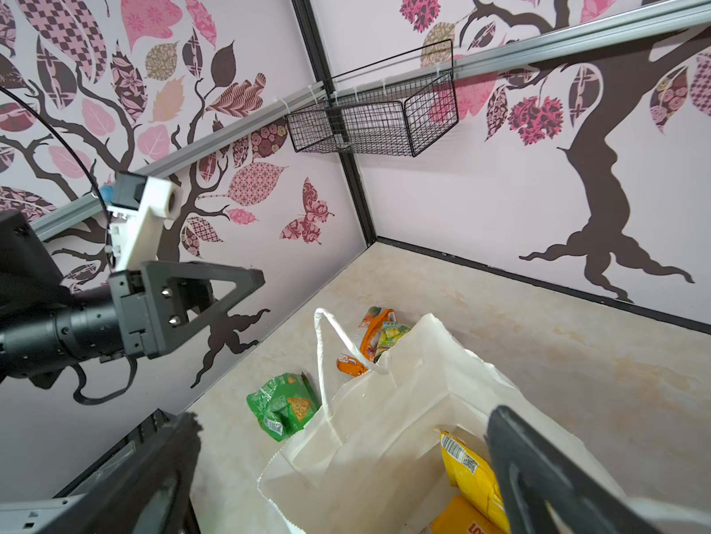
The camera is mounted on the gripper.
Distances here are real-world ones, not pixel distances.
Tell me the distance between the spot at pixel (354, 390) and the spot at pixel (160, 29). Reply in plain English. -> In the real scene, the spot at pixel (354, 390) and the spot at pixel (160, 29) are separated by 68.9 cm, point to point.
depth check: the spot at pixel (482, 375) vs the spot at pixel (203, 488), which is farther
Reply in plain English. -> Between the spot at pixel (482, 375) and the spot at pixel (203, 488), the one lying at greater depth is the spot at pixel (203, 488).
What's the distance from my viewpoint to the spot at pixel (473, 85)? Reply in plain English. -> From where the picture was taken, the spot at pixel (473, 85) is about 55.6 cm away.
